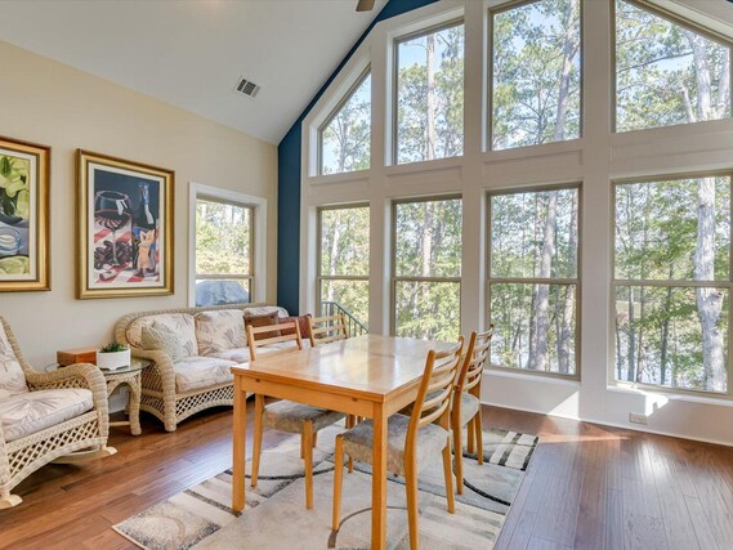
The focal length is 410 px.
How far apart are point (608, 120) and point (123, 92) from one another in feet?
14.5

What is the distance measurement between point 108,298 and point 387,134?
10.7 feet

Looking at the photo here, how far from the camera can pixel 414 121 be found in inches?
184

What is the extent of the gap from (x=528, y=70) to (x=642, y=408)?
10.8 feet

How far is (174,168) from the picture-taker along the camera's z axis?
14.3 feet

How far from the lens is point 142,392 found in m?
3.59

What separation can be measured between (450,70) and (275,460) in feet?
13.6

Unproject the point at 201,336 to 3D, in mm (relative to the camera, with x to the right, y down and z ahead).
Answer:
(-1674, 630, 4268)

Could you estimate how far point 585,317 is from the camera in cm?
363

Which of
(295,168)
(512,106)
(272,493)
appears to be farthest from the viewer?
(295,168)

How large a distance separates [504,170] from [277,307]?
10.6 feet

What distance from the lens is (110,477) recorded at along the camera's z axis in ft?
8.62

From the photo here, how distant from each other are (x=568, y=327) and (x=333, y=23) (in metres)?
4.04

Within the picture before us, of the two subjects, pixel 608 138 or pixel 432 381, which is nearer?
pixel 432 381

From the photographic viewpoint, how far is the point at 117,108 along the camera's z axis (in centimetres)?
388

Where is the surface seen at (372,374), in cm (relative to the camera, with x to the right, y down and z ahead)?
(3, 50, 209)

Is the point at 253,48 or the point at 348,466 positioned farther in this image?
the point at 253,48

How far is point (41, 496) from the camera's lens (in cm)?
242

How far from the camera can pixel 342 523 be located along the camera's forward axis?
6.90 ft

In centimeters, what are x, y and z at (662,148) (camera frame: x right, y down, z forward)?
(244, -104, 331)

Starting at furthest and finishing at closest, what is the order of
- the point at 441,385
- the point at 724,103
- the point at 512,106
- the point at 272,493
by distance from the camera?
1. the point at 512,106
2. the point at 724,103
3. the point at 272,493
4. the point at 441,385

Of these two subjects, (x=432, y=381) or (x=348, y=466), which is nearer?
(x=432, y=381)

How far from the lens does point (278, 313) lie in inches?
199
